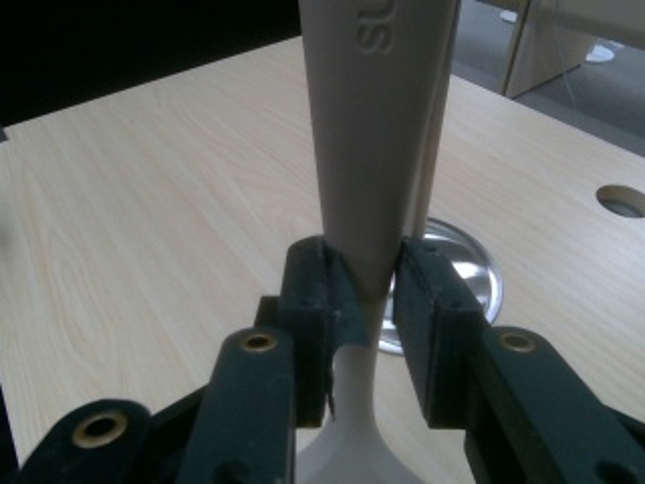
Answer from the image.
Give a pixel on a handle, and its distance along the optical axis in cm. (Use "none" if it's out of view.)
377,122, 7.0 centimeters

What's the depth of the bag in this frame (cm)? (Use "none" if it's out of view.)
none

